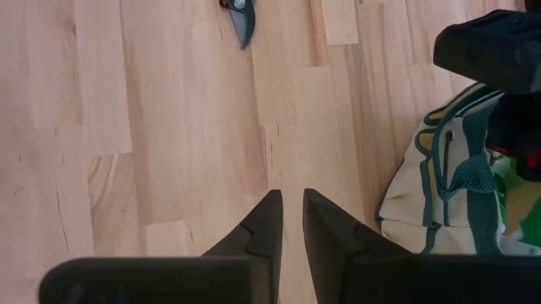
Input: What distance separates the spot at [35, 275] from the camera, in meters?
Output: About 0.269 meters.
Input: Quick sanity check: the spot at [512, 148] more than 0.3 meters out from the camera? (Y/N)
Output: N
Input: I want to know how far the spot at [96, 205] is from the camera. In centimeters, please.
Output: I'd estimate 28.1 centimeters.
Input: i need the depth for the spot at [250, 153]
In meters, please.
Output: 0.308 meters from the camera.
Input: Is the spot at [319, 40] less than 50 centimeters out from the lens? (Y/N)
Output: Y
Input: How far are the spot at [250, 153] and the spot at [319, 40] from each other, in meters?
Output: Approximately 0.158 meters.
